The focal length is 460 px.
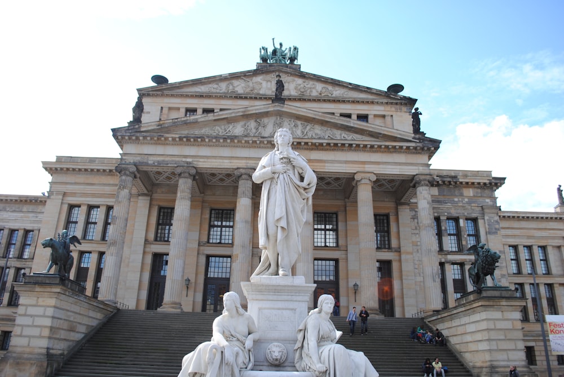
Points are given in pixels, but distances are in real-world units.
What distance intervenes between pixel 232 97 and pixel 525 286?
33.2 metres

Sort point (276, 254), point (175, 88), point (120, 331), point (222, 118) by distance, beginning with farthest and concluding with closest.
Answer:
point (175, 88), point (222, 118), point (120, 331), point (276, 254)

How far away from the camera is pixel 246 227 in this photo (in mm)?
32031

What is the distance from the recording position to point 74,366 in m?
21.3

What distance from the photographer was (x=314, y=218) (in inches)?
1538

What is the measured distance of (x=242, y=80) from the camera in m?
41.5

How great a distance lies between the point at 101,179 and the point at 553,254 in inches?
1730

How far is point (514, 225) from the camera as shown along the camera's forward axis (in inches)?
1844

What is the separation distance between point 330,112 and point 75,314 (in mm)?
26038

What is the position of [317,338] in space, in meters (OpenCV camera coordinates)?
(0.44, 1.90, 5.79)

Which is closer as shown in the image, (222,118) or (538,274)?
(222,118)

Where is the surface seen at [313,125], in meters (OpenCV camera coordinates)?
(2.38, -4.75, 34.84)

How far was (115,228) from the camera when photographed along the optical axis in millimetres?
31500

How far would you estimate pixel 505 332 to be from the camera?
21.9 metres

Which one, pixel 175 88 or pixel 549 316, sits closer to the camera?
pixel 549 316

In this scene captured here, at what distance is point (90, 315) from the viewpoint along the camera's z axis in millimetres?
25188

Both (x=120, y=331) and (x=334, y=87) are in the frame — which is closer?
(x=120, y=331)

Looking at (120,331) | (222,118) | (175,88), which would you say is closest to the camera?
(120,331)

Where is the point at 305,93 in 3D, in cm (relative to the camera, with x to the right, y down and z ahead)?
(215, -851, 4122)

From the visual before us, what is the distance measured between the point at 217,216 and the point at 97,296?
1163 centimetres

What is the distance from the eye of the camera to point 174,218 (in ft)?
107

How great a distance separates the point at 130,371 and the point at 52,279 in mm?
6122

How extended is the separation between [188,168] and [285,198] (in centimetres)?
2676
